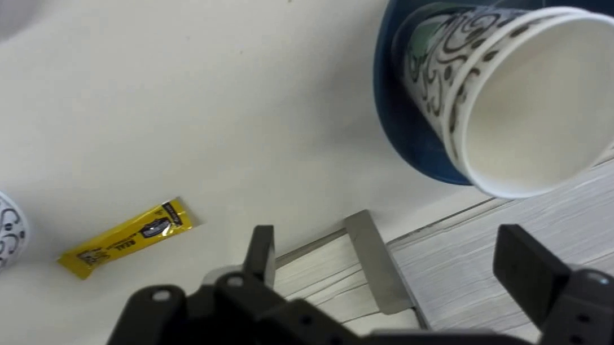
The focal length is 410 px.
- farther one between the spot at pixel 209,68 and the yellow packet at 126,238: The yellow packet at 126,238.
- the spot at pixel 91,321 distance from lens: 38.3 centimeters.
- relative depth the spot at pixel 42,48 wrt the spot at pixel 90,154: -4.1 centimeters.
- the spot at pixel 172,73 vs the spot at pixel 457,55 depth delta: 8.0 centimeters.
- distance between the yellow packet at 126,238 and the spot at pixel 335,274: 17.0 centimeters.
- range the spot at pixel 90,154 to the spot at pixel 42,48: 7.5 centimeters.
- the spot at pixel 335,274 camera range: 32.9 centimeters.
